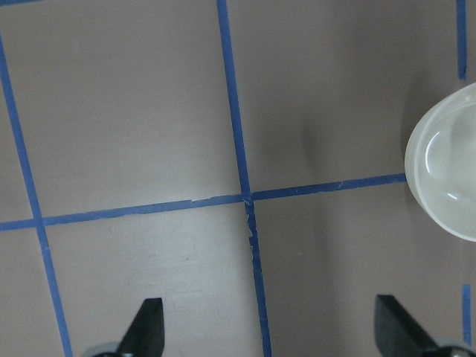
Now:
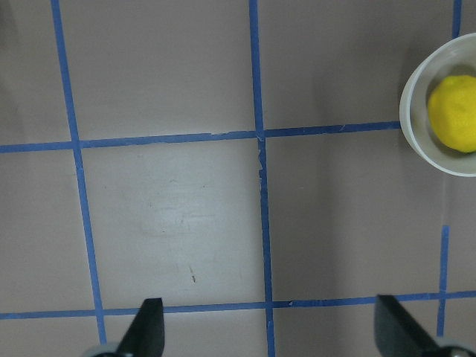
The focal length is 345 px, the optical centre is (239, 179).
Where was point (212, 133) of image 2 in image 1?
[192, 200]
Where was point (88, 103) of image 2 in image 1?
[49, 175]
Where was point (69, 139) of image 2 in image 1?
[31, 217]
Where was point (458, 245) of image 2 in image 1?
out of view
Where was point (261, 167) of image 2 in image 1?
[251, 234]
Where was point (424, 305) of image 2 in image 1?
out of view
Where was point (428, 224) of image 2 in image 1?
[445, 285]
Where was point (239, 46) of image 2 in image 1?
[216, 102]
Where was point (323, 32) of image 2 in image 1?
[311, 80]
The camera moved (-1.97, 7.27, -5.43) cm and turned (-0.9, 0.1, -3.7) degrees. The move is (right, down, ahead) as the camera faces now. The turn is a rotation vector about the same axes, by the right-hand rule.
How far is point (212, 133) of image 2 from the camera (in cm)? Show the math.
Same point in image 1: (192, 200)
Lens distortion: small
Corrected for the turn = (192, 200) rotated by (0.9, -0.1, 3.7) degrees = (190, 191)
Shift in y = 191 - 133 = 58 px
Pixels from centre = 191 - 179 = 12 px
Depth = (focal length × move down - pixels from centre × move ahead) / shift = (345 × 7.27 - 12 × (-5.43)) / 58 = (2508.15 - (-65.16)) / 58 = 2573.31 / 58 = 44.4 cm
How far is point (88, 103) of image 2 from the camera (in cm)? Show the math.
Same point in image 1: (49, 175)
Lens distortion: small
Corrected for the turn = (49, 175) rotated by (0.9, -0.1, 3.7) degrees = (49, 157)
Shift in y = 157 - 103 = 54 px
Pixels from centre = 157 - 179 = -22 px
Depth = (focal length × move down - pixels from centre × move ahead) / shift = (345 × 7.27 - (-22) × (-5.43)) / 54 = (2508.15 - 119.46) / 54 = 2388.69 / 54 = 44.2 cm
